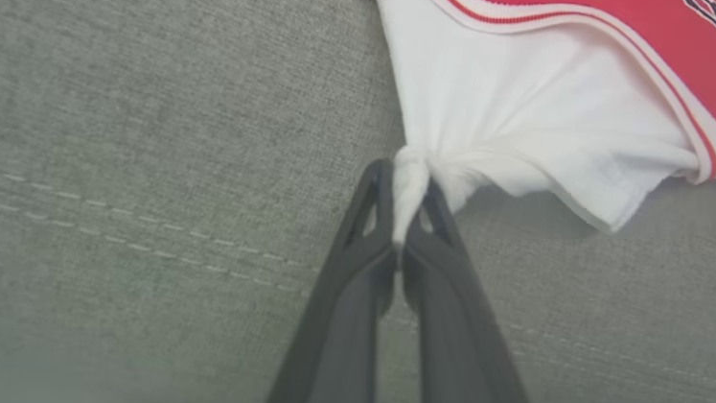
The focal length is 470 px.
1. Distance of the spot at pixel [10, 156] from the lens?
About 4.8 inches.
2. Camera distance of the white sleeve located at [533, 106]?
About 5.6 inches.
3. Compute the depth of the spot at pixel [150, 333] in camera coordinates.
About 5.1 inches.
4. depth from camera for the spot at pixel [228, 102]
About 5.3 inches.
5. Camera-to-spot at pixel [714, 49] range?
About 7.2 inches.
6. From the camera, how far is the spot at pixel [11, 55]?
About 4.8 inches.
